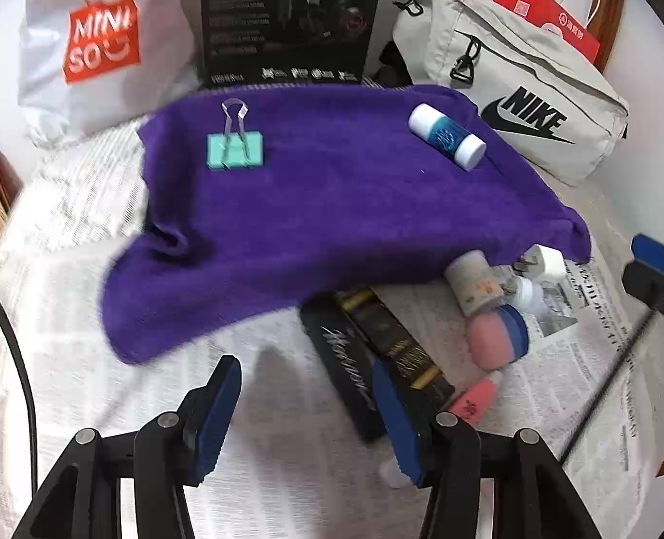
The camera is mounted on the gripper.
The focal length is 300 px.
deeper object, point [493, 469] vs point [324, 155] ... Point [324, 155].
estimated depth of the black box at [360, 352] ... 139 millimeters.
more remote of the blue-and-white bottle at [447, 138] and the teal binder clip at [236, 151] ... The blue-and-white bottle.
